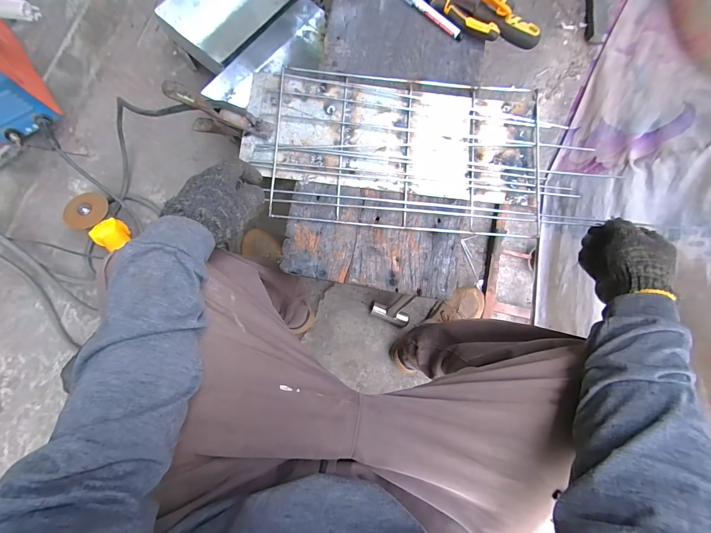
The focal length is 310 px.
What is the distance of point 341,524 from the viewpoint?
296mm

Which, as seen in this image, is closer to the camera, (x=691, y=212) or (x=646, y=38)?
(x=691, y=212)

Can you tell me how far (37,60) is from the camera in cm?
79.5

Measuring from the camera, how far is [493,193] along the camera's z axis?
0.453 metres

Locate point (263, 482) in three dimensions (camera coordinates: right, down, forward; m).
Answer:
(-0.105, 0.248, 0.358)

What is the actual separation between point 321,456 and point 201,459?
0.131 m

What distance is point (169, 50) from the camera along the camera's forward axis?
913mm

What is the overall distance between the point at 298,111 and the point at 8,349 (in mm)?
940

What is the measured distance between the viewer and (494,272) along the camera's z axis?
2.700ft

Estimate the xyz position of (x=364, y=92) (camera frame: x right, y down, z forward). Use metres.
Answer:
(0.014, -0.259, 0.463)

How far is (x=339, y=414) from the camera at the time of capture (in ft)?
1.149

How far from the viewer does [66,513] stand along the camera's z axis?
207 millimetres

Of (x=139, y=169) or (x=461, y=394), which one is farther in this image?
(x=139, y=169)

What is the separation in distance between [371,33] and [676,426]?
592mm

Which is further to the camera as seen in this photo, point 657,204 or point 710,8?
point 710,8

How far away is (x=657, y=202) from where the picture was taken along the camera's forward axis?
587 millimetres

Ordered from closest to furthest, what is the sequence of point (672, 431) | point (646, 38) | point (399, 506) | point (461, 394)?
point (672, 431) < point (399, 506) < point (461, 394) < point (646, 38)

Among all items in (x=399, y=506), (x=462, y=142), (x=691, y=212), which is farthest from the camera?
(x=691, y=212)

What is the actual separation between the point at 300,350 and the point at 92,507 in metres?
0.209

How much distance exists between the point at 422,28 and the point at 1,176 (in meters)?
0.988

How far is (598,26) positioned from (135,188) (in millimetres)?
1409

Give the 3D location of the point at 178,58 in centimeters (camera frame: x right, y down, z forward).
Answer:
(-51.1, -60.3, 90.2)

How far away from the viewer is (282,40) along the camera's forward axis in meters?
0.815
